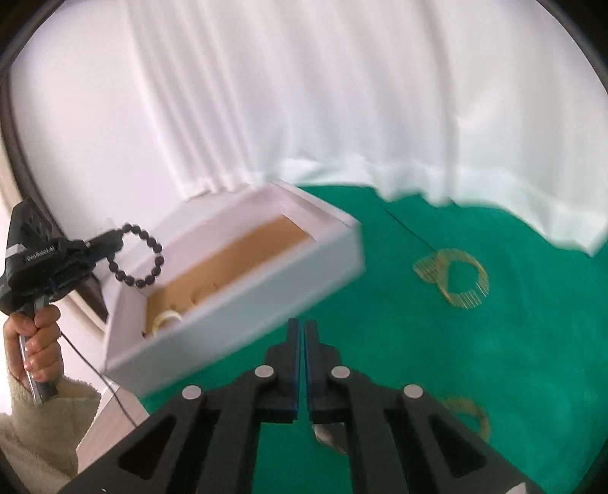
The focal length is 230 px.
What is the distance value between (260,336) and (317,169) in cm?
49.6

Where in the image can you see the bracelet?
(152, 243)

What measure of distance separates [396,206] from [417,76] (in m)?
0.300

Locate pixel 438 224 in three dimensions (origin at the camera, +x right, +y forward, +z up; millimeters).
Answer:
(270, 414, 78)

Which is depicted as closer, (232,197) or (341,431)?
(341,431)

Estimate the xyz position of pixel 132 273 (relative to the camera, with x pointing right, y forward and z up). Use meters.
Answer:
(-0.430, 0.484, -0.024)

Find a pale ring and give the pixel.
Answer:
(327, 437)

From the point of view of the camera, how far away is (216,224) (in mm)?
542

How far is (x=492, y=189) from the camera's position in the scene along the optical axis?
373 millimetres

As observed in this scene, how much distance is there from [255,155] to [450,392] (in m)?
0.761

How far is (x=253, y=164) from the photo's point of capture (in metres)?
0.710

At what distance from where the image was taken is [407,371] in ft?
0.803

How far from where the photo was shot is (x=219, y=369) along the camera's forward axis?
1.051 ft

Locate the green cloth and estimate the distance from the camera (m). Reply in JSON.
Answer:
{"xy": [380, 342], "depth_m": 0.287}

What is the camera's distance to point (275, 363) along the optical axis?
90mm

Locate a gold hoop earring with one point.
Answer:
[456,277]

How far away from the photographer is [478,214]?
0.394 meters

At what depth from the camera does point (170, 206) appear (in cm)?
107.3

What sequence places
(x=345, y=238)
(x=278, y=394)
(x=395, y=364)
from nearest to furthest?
(x=278, y=394)
(x=395, y=364)
(x=345, y=238)

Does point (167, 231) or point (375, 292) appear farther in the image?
point (167, 231)

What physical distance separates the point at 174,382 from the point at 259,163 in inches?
25.83
